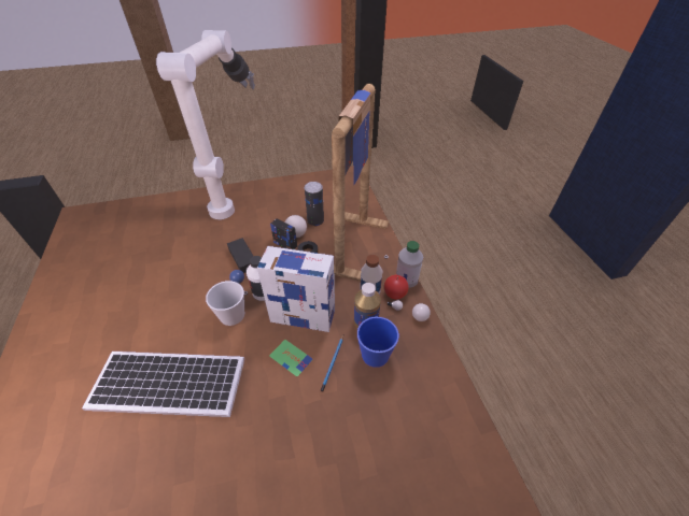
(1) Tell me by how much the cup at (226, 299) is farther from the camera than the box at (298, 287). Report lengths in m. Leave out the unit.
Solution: 0.136
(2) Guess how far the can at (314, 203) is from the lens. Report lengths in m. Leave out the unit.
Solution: 1.099
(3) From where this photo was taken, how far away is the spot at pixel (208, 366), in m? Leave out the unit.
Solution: 0.824
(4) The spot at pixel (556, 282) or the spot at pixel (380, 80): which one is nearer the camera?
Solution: spot at pixel (556, 282)
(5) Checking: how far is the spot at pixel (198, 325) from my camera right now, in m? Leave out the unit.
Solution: 0.914
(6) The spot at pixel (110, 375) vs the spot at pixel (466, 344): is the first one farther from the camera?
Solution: No
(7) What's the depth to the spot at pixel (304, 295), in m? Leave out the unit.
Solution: 0.813
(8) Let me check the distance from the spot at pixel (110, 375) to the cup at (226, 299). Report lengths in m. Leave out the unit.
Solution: 0.288
